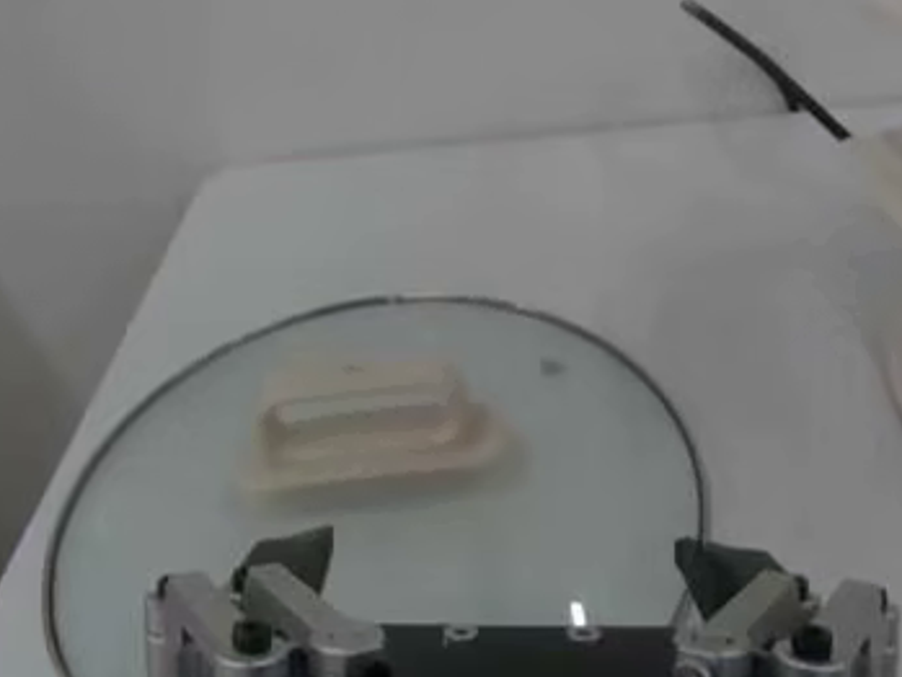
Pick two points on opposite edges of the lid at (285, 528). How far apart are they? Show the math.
True size ≈ 28.6 cm
Edge pixels: (44, 601), (672, 412)
Apparent size = √((672 − 44)² + (601 − 412)²) = 656 px
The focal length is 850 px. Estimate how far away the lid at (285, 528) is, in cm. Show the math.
Depth = focal length × true size ÷ apparent size = 850 × 28.6 ÷ 656 = 37.1 cm
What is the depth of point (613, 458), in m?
0.382
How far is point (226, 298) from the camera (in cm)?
51.1
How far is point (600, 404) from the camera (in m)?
0.409
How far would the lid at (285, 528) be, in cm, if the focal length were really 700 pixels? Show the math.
Depth = focal length × true size ÷ apparent size = 700 × 28.6 ÷ 656 = 30.5 cm
